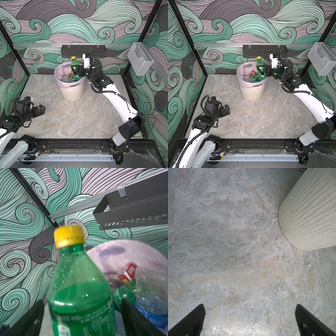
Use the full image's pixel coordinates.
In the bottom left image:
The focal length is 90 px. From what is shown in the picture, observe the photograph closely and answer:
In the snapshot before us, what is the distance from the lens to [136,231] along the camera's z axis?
45.3cm

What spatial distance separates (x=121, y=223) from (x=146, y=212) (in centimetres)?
6.5

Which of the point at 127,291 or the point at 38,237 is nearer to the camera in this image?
the point at 127,291

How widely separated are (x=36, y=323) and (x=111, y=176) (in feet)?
1.401

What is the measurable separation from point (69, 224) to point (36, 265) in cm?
36.5

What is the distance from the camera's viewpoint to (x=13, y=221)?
1.830 ft

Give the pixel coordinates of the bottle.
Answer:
(80, 284)

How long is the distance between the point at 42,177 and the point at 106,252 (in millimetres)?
500

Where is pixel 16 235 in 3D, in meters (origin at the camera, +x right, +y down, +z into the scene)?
(-0.420, -0.094, 0.572)

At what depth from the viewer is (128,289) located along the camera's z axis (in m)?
0.271

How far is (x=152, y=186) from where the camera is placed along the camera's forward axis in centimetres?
27.4

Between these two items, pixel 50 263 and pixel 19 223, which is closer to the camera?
pixel 19 223

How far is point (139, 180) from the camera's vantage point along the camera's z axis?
0.938 ft

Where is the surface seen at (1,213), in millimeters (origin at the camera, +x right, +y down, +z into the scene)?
(-462, -204, 514)

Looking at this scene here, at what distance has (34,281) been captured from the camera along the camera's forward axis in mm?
675

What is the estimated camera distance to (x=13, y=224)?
560mm

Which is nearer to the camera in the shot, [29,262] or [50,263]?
[29,262]

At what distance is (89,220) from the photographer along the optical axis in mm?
554
